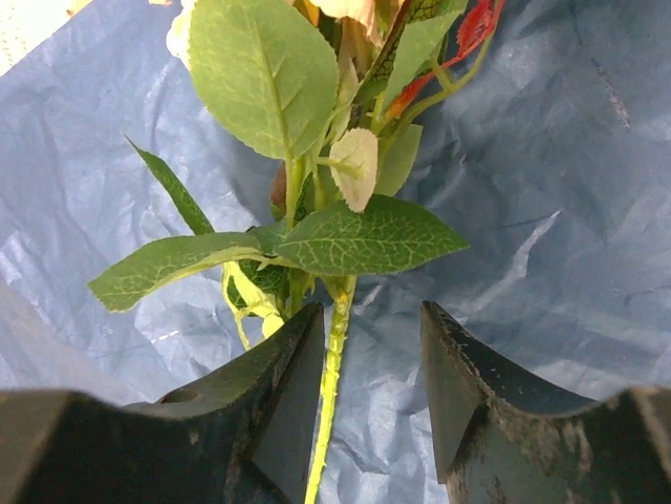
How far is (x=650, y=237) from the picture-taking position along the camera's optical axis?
0.367ft

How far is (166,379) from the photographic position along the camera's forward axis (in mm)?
213

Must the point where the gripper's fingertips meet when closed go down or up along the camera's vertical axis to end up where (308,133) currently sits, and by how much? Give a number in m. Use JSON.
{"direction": "up", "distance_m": 0.050}

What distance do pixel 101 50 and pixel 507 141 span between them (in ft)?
0.516

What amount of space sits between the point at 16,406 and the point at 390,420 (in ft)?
0.508

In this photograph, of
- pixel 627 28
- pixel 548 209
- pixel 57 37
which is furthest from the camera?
pixel 57 37

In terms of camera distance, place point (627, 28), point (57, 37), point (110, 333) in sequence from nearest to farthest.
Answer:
point (627, 28) < point (57, 37) < point (110, 333)

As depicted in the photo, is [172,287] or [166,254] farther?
[172,287]

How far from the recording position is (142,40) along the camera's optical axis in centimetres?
17.7

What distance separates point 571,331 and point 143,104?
174mm

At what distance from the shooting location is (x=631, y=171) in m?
0.111

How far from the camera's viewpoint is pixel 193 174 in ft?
0.603

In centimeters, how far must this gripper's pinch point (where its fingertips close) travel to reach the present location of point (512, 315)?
4.5

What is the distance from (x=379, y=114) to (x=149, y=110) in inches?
4.35

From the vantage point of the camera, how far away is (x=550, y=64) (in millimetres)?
116

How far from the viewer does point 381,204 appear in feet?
0.355

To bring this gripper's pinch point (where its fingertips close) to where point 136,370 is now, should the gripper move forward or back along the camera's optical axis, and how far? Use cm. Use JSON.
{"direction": "forward", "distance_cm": 6.8}

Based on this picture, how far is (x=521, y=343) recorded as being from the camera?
0.452 ft

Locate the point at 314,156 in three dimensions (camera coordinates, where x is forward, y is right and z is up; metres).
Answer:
(0.123, -0.005, 0.025)

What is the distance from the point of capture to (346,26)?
0.351 feet

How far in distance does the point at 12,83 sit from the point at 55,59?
0.074ft

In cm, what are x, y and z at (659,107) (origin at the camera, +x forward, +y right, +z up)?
(10.4, 8.0, 3.6)

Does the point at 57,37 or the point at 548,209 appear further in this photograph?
the point at 57,37

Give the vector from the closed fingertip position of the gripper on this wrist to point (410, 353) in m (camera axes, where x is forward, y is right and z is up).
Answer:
(0.013, 0.015, -0.017)

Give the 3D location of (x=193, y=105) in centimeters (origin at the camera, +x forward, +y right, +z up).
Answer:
(17.7, -5.3, 5.5)

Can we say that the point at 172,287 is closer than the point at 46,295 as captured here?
Yes

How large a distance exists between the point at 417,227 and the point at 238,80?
5.4 centimetres
